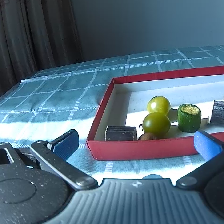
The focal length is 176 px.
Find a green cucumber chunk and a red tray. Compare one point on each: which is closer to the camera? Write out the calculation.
Green cucumber chunk: at (189, 117), depth ~ 21.9 cm
Red tray: at (141, 147), depth ~ 17.9 cm
Comparison: 17.9 < 21.9
Closer to the camera: red tray
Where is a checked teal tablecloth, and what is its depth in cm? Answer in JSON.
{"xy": [47, 99], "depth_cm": 37.4}
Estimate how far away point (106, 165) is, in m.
0.190
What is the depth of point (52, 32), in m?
1.049
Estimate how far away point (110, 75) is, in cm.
46.1
